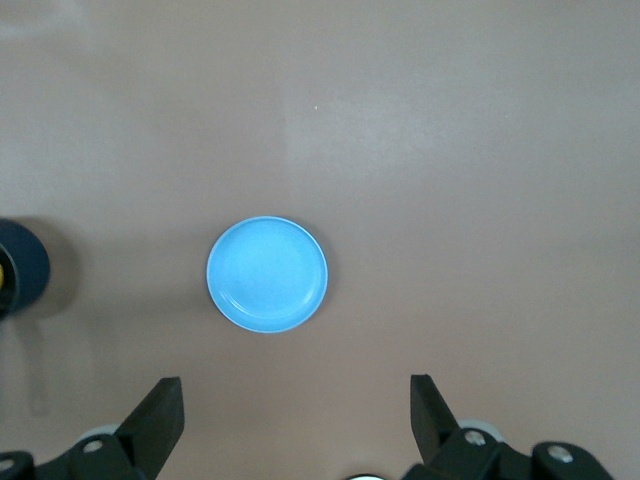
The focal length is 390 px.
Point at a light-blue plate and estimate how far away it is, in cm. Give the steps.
Position in the image: (266, 274)
Endpoints: (206, 275), (328, 275)
Size in pixels = 328 − 206 = 122 px
Physical size ≈ 20.2 cm
Depth = focal length × physical size ÷ size in pixels = 390 × 20.2 ÷ 122 = 64.6 cm
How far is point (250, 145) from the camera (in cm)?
62.8
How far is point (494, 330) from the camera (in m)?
0.704
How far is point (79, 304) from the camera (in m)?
0.663
